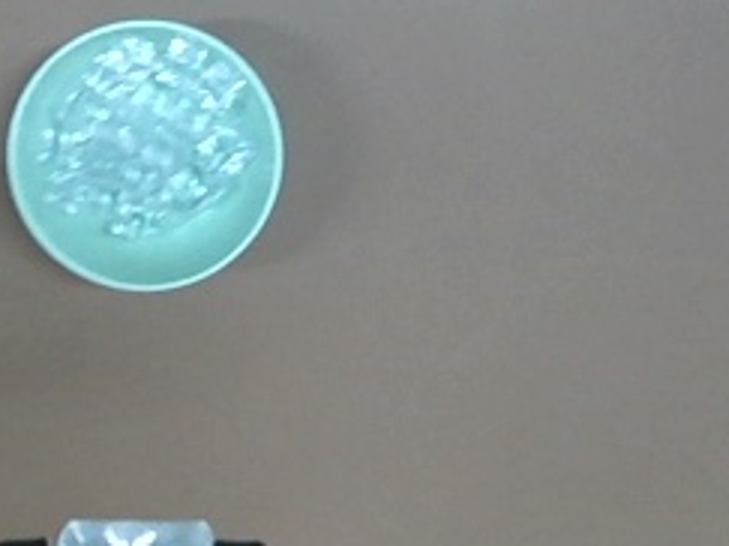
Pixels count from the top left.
camera-to-pale green bowl distance = 597 mm
estimated width of the pale green bowl = 136 mm
